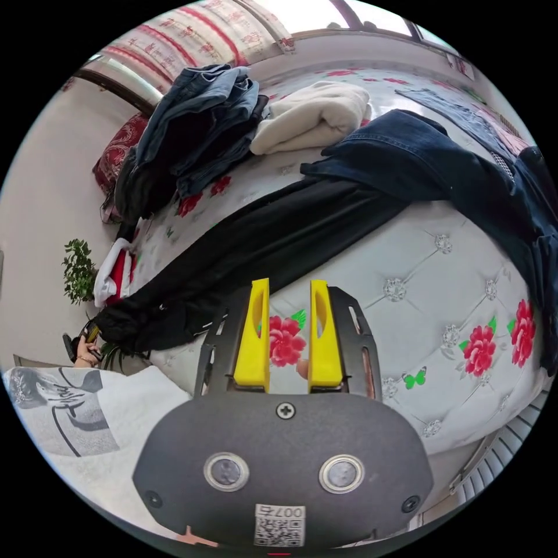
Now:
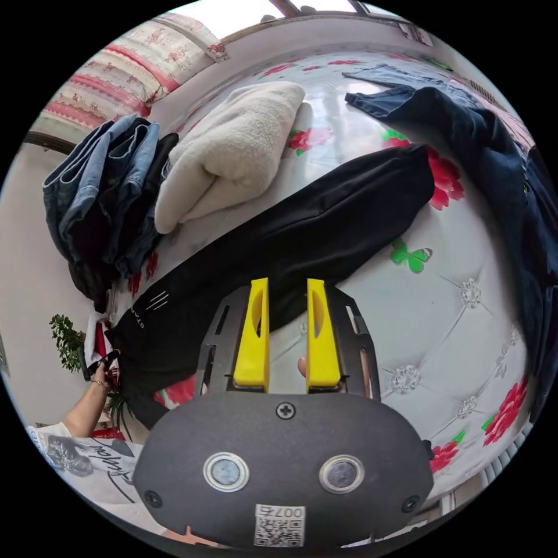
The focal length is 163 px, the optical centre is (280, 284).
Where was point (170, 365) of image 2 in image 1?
[234, 250]
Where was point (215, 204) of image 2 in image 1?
[310, 141]
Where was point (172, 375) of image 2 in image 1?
[231, 261]
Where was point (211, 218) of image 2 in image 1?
[300, 152]
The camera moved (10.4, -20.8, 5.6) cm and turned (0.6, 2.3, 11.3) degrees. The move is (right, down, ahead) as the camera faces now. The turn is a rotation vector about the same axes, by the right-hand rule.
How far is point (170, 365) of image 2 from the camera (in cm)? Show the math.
In image 1: (234, 250)
Lens distortion: too large to triangulate
Estimated depth ≈ 26.1 cm
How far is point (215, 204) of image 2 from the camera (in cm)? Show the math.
In image 1: (310, 141)
Lens distortion: too large to triangulate
Estimated depth ≈ 25.1 cm
